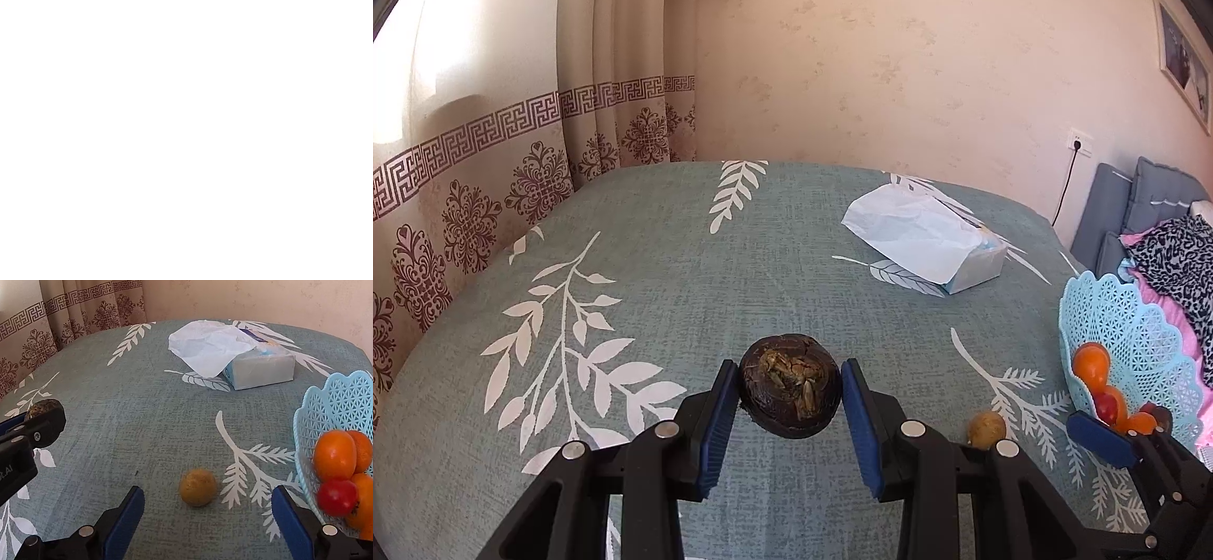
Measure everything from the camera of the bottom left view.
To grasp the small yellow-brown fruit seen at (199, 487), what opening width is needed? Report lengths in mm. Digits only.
28
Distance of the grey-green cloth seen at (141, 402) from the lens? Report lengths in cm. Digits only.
24.4
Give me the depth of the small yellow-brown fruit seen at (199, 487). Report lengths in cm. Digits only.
14.4
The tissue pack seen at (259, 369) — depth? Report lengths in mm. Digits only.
239
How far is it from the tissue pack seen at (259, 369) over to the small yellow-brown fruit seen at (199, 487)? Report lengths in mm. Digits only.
167
